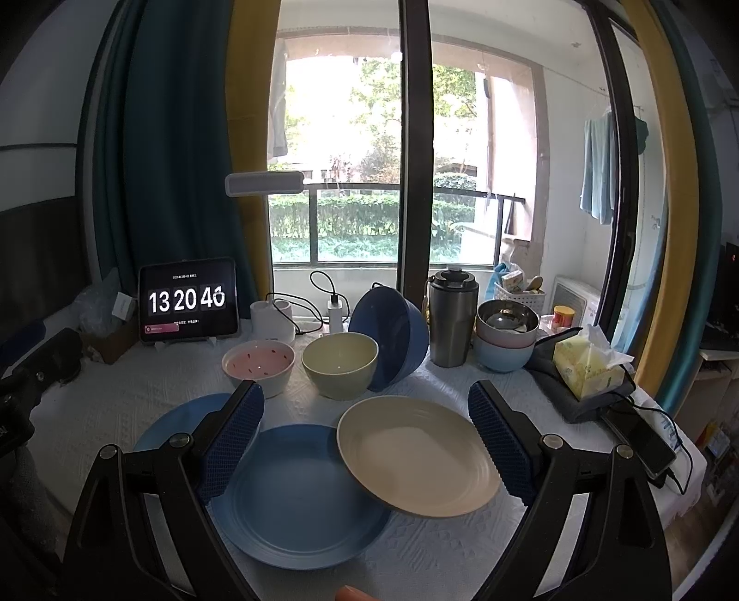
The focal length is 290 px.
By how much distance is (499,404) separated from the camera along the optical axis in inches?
3.52

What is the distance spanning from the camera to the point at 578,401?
1.083 ft

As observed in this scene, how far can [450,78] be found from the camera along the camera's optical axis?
172.3cm

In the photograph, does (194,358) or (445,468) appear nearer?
(445,468)

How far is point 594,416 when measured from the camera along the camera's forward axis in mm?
305

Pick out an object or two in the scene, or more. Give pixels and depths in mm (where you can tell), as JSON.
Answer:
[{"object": "phone", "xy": [645, 439]}, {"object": "cream plate", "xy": [416, 458], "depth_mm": 306}, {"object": "tissue pack", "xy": [589, 361], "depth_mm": 337}, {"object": "steel flask", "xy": [451, 319], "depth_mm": 464}]

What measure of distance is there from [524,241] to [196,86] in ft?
7.644

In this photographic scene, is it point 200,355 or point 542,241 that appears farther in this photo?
point 542,241

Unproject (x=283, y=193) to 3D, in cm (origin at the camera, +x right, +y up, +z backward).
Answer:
(-15.6, 20.6, -49.5)

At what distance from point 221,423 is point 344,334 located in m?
0.394

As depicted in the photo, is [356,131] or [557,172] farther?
[557,172]

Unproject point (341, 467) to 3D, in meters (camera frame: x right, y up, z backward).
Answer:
(-0.028, -0.195, -0.294)

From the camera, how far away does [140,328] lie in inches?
19.09

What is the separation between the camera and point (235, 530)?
193mm

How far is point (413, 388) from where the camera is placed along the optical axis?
445mm

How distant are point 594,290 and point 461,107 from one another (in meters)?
1.849

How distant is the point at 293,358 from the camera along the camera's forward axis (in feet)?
1.384

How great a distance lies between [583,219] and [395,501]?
2.683 meters
